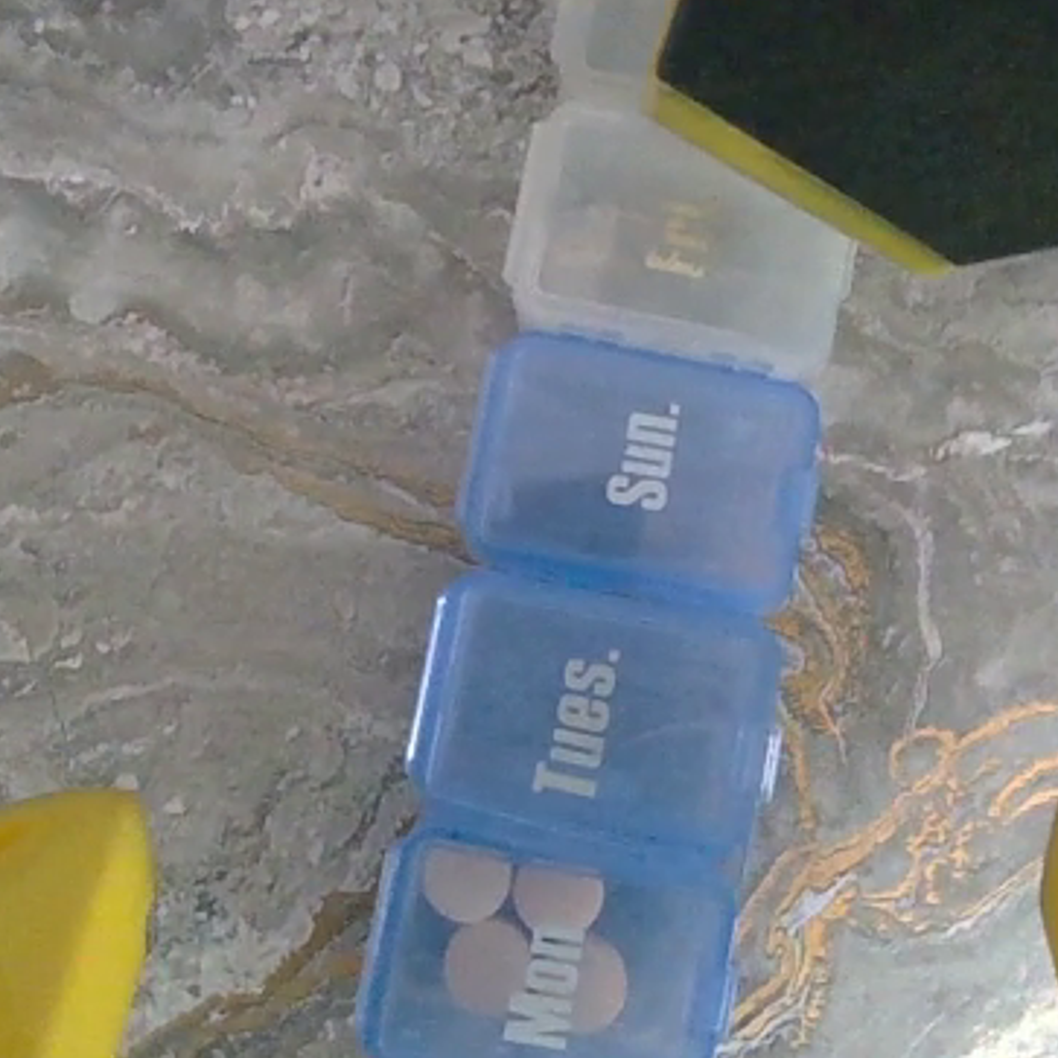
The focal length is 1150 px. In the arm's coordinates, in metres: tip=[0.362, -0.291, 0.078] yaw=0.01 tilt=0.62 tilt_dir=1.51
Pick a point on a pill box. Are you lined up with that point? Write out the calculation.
Pill box: at (639, 470)
Going straight down, the gripper lands at: (581, 795)
Offset right in the image ≈ 0.007 m
Offset up in the image ≈ 0.037 m
Image right, in the arm's axes = (cos(yaw), sin(yaw)) = (cos(0.01), sin(0.01)) = (1.000, 0.010)
Image up, in the arm's axes = (-sin(yaw), cos(yaw)) = (-0.010, 1.000)
Move = offset right × image right + offset up × image up = 0.007 × (1.000, 0.010) + 0.037 × (-0.010, 1.000) = (0.007, 0.037) m
New position = tip + move = (0.362, -0.291) + (0.007, 0.037) = (0.369, -0.254) m
Length of the move = √(0.007² + 0.037²) = 0.038 m
Lined up (within 0.02 m)? 0.038 ≥ 0.02, so no
